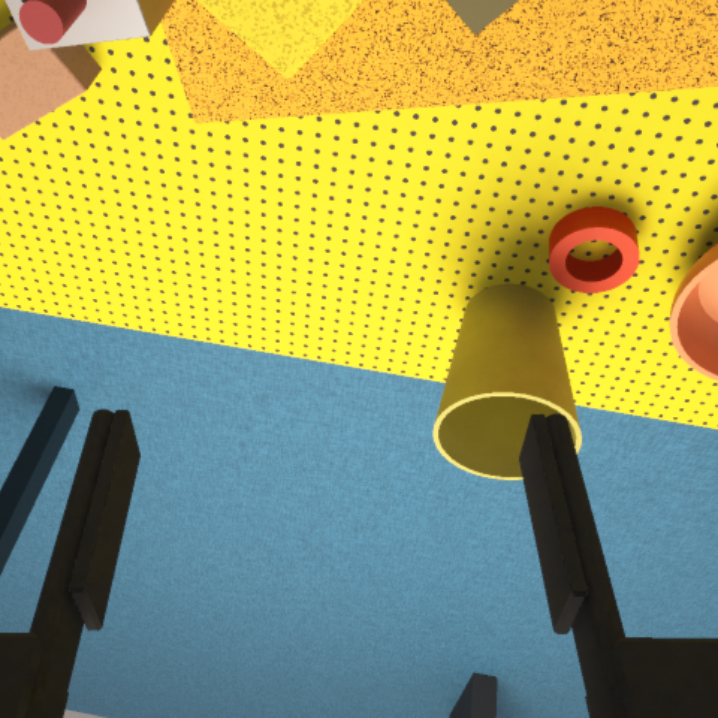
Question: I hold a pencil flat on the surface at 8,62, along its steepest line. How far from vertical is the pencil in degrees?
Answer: approx. 90 degrees

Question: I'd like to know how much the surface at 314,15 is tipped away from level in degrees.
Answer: approx. 0 degrees

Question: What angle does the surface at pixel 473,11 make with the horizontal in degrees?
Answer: approx. 0 degrees

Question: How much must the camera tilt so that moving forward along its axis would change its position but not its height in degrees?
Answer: approx. 41 degrees

